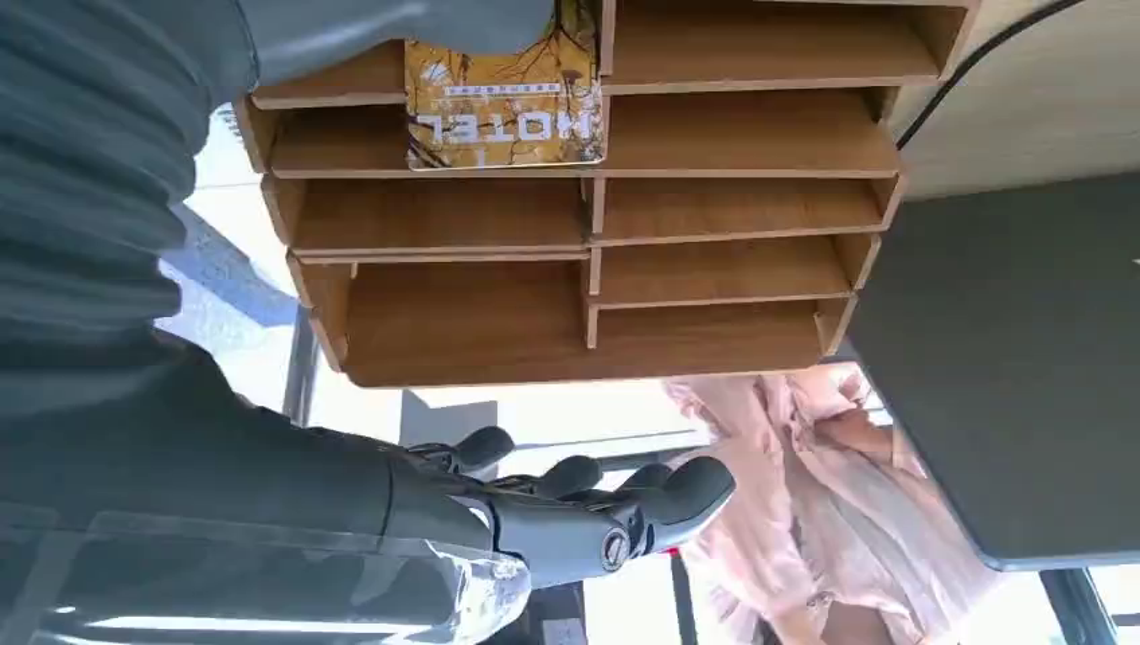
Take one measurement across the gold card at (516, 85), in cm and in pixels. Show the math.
True size ≈ 5.2 cm
Opposite edges: (407, 92), (597, 80)
Size in the image = √((597 - 407)² + (92 - 80)²) = 190 px
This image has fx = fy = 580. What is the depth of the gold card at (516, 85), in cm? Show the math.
Distance from the camera = focal length · true size / size in the image = 580 · 5.2 / 190 = 15.9 cm
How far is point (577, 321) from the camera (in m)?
0.24
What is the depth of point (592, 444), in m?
3.33
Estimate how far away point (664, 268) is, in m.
0.22
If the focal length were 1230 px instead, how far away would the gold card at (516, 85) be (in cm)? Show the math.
Distance from the camera = focal length · true size / size in the image = 1230 · 5.2 / 190 = 33.7 cm
